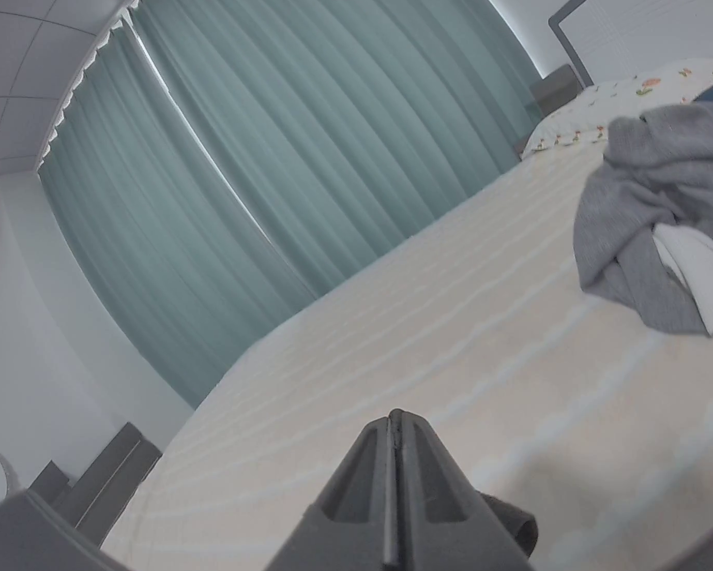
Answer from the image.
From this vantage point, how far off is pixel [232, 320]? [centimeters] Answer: About 168.0 centimeters.
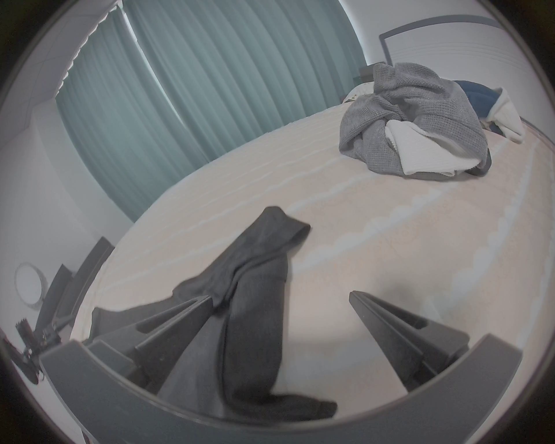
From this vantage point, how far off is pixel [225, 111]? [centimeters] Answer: About 103.5 centimeters.
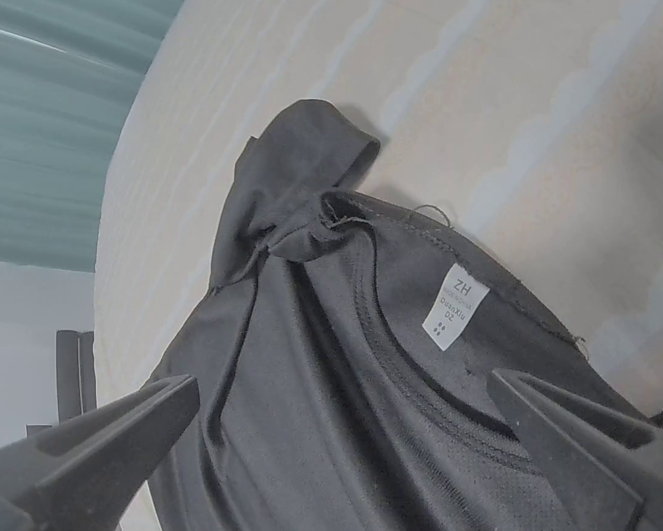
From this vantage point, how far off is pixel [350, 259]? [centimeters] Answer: About 17.0 centimeters.
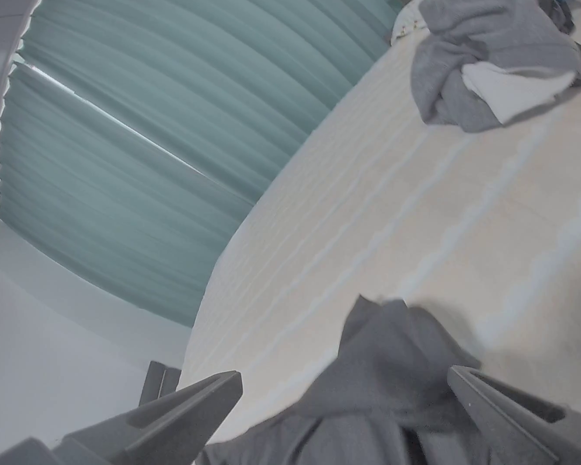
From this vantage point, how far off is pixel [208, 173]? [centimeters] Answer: About 147.9 centimeters.
